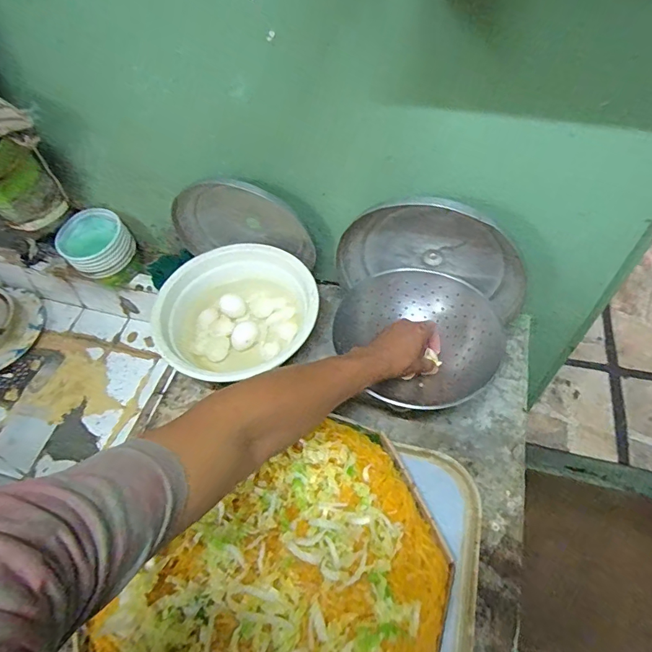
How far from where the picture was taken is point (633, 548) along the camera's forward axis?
123.4 centimetres

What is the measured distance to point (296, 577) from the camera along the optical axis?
1.613 ft

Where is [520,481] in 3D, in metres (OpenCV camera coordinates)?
(0.262, 0.210, 0.599)

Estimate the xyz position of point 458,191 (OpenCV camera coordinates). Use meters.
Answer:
(0.186, -0.189, 0.624)

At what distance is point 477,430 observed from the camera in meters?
0.64

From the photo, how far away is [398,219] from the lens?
0.63 m

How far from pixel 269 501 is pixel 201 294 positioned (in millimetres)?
364

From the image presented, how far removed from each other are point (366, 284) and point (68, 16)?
0.54m

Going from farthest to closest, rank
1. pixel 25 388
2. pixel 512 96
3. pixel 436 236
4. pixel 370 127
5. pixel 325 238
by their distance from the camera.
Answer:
pixel 25 388 > pixel 325 238 > pixel 436 236 > pixel 370 127 > pixel 512 96

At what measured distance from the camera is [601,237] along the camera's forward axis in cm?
59.3

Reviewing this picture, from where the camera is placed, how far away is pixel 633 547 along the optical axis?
123.4cm

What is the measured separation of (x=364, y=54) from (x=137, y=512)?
1.675 feet

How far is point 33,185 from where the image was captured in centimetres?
66.6

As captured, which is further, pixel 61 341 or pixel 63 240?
pixel 61 341

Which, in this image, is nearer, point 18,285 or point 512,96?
point 512,96

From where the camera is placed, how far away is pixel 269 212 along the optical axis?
71.8 centimetres

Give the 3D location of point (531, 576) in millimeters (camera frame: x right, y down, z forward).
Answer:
(600, 730, 1300)

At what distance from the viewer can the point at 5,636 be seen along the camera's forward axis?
174 millimetres

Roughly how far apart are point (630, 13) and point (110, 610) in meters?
0.79

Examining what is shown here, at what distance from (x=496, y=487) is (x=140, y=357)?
0.66 meters

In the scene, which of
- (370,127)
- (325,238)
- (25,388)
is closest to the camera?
(370,127)

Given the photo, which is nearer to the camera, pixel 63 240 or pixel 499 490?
pixel 499 490

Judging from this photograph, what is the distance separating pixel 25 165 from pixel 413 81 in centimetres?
54.1
